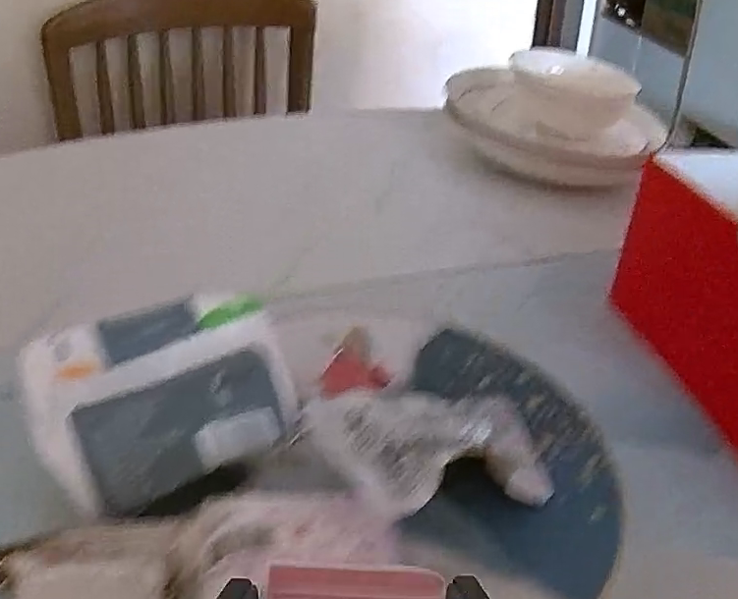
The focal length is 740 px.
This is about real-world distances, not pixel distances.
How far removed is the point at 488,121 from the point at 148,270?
30.4 cm

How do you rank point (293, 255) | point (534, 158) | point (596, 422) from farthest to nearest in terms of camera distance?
point (534, 158) > point (293, 255) > point (596, 422)

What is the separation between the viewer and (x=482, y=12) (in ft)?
4.52

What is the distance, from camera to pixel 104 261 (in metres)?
0.48

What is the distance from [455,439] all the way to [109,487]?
152 millimetres

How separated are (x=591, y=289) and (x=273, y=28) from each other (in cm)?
89.5

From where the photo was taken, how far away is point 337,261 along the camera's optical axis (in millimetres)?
487

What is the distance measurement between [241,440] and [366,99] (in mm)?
1193

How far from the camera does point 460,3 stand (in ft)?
4.44

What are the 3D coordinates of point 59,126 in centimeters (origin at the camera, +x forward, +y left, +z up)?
(116.1, 52.1, 31.2)

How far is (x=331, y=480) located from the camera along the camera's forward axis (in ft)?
1.09

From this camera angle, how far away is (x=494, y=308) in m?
0.45

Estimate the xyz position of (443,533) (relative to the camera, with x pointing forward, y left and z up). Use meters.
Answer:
(0.311, -0.033, -0.102)

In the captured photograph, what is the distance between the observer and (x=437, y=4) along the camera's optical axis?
4.407 feet

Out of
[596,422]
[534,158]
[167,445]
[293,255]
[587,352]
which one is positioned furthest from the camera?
[534,158]

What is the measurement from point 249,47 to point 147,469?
1054mm

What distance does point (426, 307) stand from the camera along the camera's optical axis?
1.478 feet

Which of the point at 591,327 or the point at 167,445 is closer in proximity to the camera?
the point at 167,445

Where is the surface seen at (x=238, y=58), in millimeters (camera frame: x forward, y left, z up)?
(1219, 221, 423)

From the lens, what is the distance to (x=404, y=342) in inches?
16.60

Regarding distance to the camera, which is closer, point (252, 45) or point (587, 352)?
point (587, 352)

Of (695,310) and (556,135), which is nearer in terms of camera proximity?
(695,310)

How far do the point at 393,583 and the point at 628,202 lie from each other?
525mm
